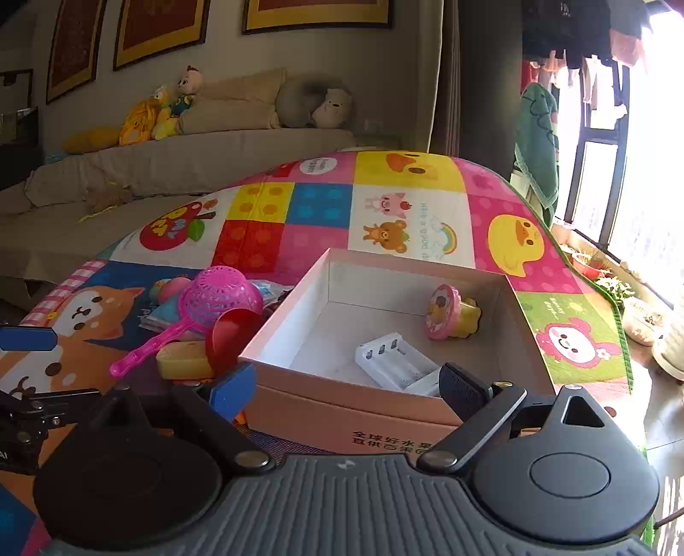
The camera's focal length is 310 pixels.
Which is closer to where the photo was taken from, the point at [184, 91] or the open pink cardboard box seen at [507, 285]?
open pink cardboard box seen at [507, 285]
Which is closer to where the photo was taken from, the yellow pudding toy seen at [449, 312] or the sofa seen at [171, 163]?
yellow pudding toy
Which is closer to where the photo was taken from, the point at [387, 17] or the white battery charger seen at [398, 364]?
white battery charger seen at [398, 364]
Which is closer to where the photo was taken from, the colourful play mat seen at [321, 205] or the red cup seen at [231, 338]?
red cup
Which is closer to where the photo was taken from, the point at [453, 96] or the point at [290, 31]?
point at [453, 96]
